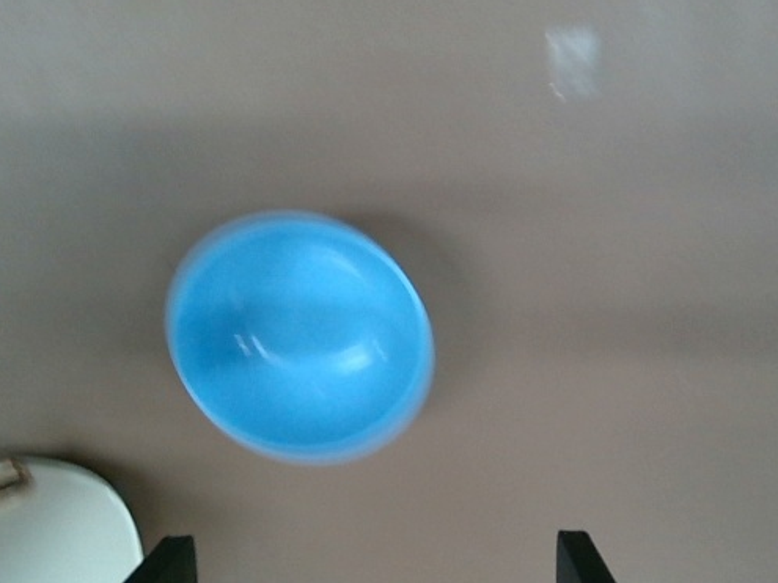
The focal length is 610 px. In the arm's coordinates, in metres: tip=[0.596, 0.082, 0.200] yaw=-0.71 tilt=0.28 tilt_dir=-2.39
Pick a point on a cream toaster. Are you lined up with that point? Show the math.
Cream toaster: at (5, 560)
Where the gripper would land: (408, 315)
Offset right in the image ≈ -0.215 m
Offset up in the image ≈ -0.116 m
Image right, in the arm's axes = (cos(yaw), sin(yaw)) = (cos(-0.71), sin(-0.71)) = (0.758, -0.652)
Image up, in the arm's axes = (-sin(yaw), cos(yaw)) = (0.652, 0.758)
Move = offset right × image right + offset up × image up = -0.215 × (0.758, -0.652) + (-0.116) × (0.652, 0.758) = (-0.239, 0.052) m
New position = tip + move = (0.596, 0.082) + (-0.239, 0.052) = (0.357, 0.134) m
Length of the move = √((-0.239)² + 0.052²) = 0.245 m
Lined up (within 0.02 m)? 0.245 ≥ 0.02, so no
